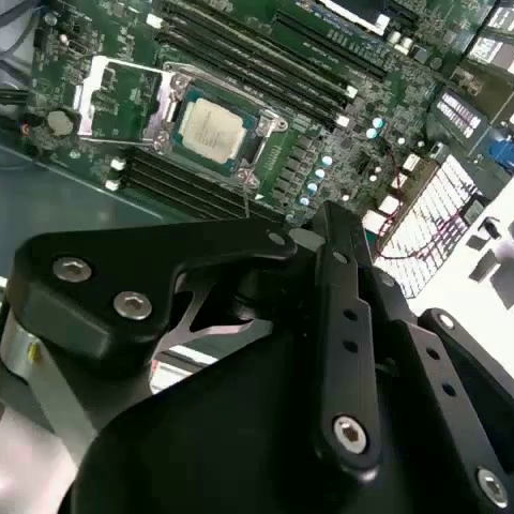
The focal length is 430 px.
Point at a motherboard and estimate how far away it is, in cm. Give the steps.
Location: (212, 109)
Endpoints: (27, 112), (427, 112)
Apparent size = 427 - 27 = 400 px
Real size ≈ 30.0 cm
Depth = focal length * real size / apparent size = 430 * 30.0 / 400 = 32.2 cm
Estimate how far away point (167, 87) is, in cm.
30.7
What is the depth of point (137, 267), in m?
0.08
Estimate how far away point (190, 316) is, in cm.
10.1
